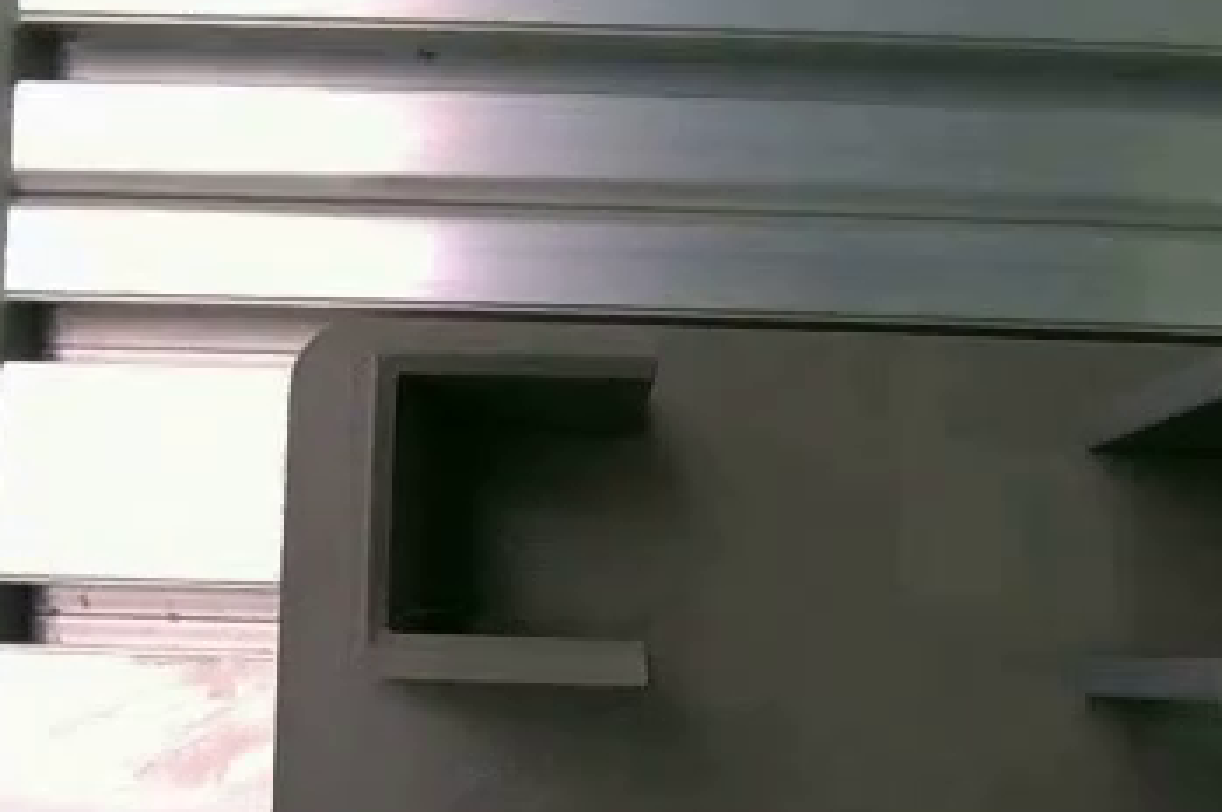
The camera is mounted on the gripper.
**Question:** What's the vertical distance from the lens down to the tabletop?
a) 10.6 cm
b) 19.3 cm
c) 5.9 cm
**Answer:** b) 19.3 cm

